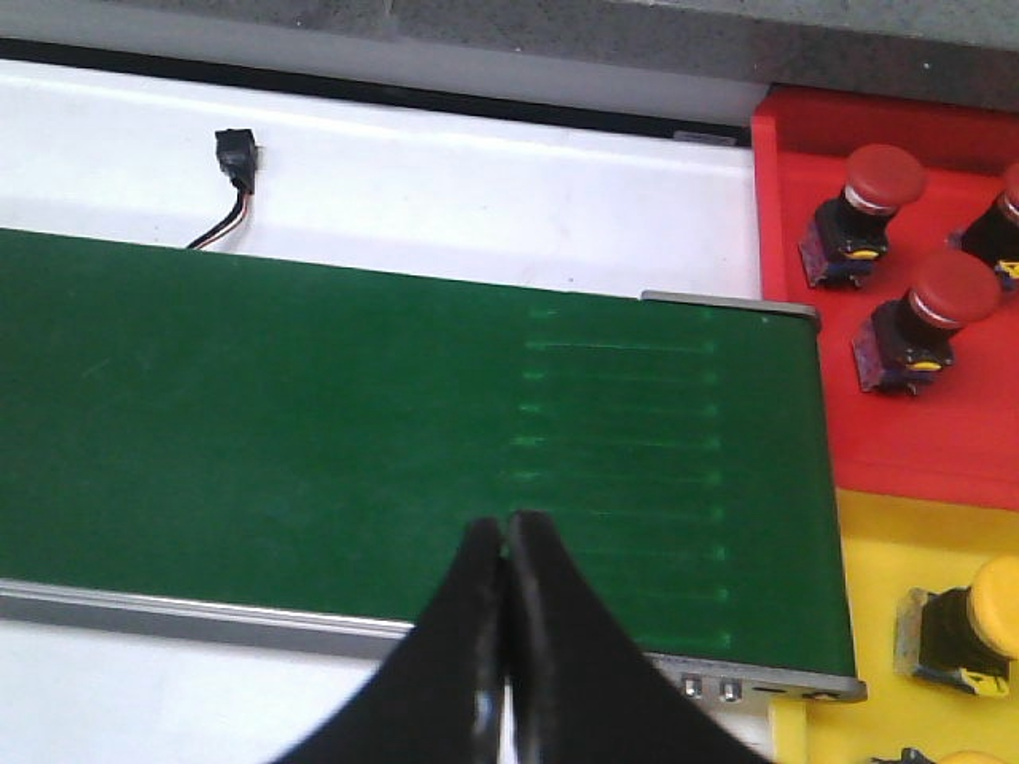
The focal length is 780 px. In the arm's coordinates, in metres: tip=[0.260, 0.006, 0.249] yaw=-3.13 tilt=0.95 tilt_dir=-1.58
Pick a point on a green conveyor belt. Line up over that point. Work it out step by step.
Green conveyor belt: at (231, 428)
Spot straight below the gripper: (513, 748)
Offset right in the picture ≈ -0.107 m
Offset up in the picture ≈ 0.110 m
Picture right, in the arm's axes = (cos(yaw), sin(yaw)) = (cos(-3.13), sin(-3.13)) = (-1.000, -0.012)
Picture up, in the arm's axes = (-sin(yaw), cos(yaw)) = (0.012, -1.000)
Move = offset right × picture right + offset up × picture up = -0.107 × (-1.000, -0.012) + 0.110 × (0.012, -1.000) = (0.108, -0.109) m
New position = tip + move = (0.260, 0.006) + (0.108, -0.109) = (0.368, -0.103) m
Distance to move = √(0.108² + (-0.109)²) = 0.153 m
Already lined up (within 0.02 m)? 0.153 ≥ 0.02, so no
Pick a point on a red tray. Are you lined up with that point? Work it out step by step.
Red tray: at (943, 444)
Spot straight below the gripper: (513, 748)
Offset right in the picture ≈ 0.213 m
Offset up in the picture ≈ 0.141 m
Picture right, in the arm's axes = (cos(yaw), sin(yaw)) = (cos(-3.13), sin(-3.13)) = (-1.000, -0.012)
Picture up, in the arm's axes = (-sin(yaw), cos(yaw)) = (0.012, -1.000)
Move = offset right × picture right + offset up × picture up = 0.213 × (-1.000, -0.012) + 0.141 × (0.012, -1.000) = (-0.211, -0.144) m
New position = tip + move = (0.260, 0.006) + (-0.211, -0.144) = (0.049, -0.138) m
Distance to move = √((-0.211)² + (-0.144)²) = 0.255 m
Lined up (within 0.02 m)? 0.255 ≥ 0.02, so no
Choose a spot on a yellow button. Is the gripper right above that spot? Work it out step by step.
Yellow button: at (995, 584)
Spot straight below the gripper: (513, 748)
Offset right in the picture ≈ 0.172 m
Offset up in the picture ≈ 0.050 m
Picture right, in the arm's axes = (cos(yaw), sin(yaw)) = (cos(-3.13), sin(-3.13)) = (-1.000, -0.012)
Picture up, in the arm's axes = (-sin(yaw), cos(yaw)) = (0.012, -1.000)
Move = offset right × picture right + offset up × picture up = 0.172 × (-1.000, -0.012) + 0.050 × (0.012, -1.000) = (-0.171, -0.052) m
New position = tip + move = (0.260, 0.006) + (-0.171, -0.052) = (0.089, -0.046) m
Distance to move = √((-0.171)² + (-0.052)²) = 0.179 m
Lined up (within 0.02 m)? 0.179 ≥ 0.02, so no
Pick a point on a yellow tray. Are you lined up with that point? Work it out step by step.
Yellow tray: at (900, 541)
Spot straight below the gripper: (513, 748)
Offset right in the picture ≈ 0.178 m
Offset up in the picture ≈ 0.092 m
Picture right, in the arm's axes = (cos(yaw), sin(yaw)) = (cos(-3.13), sin(-3.13)) = (-1.000, -0.012)
Picture up, in the arm's axes = (-sin(yaw), cos(yaw)) = (0.012, -1.000)
Move = offset right × picture right + offset up × picture up = 0.178 × (-1.000, -0.012) + 0.092 × (0.012, -1.000) = (-0.177, -0.094) m
New position = tip + move = (0.260, 0.006) + (-0.177, -0.094) = (0.083, -0.088) m
Distance to move = √((-0.177)² + (-0.094)²) = 0.200 m
Lined up (within 0.02 m)? 0.200 ≥ 0.02, so no
